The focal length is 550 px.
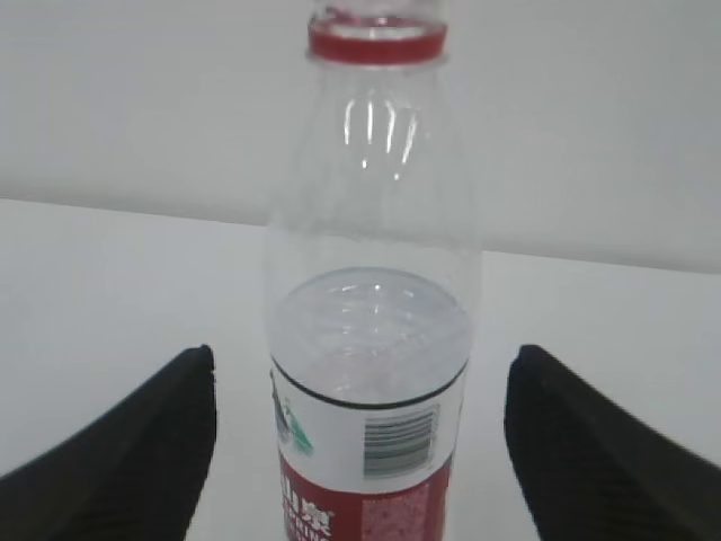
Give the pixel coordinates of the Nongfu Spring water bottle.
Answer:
(372,373)

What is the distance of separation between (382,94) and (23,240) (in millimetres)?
311

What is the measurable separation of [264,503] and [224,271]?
19.8 cm

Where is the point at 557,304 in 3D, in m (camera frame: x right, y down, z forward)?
(0.137, 0.039, 0.391)

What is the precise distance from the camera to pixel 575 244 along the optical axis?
0.448 metres

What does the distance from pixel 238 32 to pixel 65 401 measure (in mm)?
271

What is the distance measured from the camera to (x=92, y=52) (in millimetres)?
434

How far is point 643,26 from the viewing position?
356mm

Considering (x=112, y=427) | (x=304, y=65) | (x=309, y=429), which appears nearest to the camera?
(x=112, y=427)

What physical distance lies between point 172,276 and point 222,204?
100 millimetres

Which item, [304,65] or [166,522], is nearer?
[166,522]

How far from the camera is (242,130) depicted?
0.447 metres

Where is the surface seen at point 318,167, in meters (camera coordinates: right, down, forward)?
(-0.037, -0.068, 0.453)

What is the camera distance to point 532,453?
0.340 ft

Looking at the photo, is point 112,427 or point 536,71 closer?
point 112,427

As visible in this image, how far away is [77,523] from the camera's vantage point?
6.6 centimetres

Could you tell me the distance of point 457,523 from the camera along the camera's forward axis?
25.3 centimetres

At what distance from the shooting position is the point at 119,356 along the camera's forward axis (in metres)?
0.340
